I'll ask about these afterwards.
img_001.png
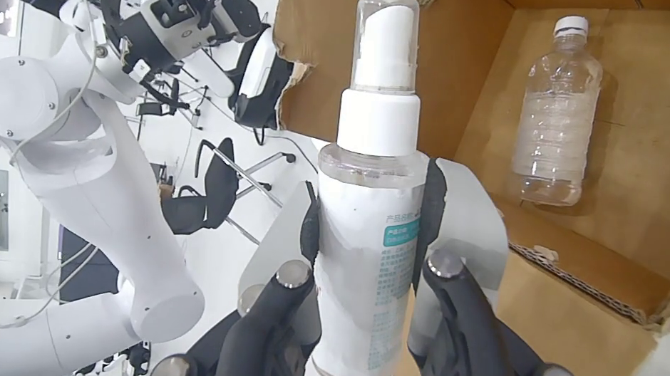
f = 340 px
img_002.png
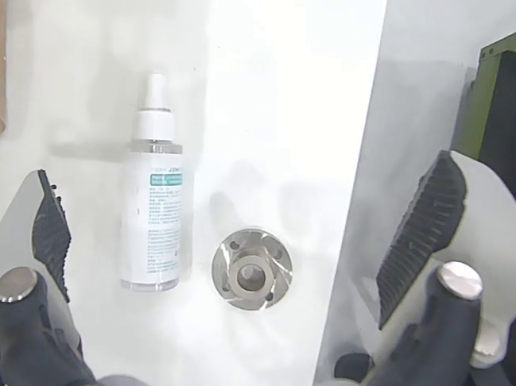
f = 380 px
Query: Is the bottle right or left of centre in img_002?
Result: left
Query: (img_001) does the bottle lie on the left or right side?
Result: right
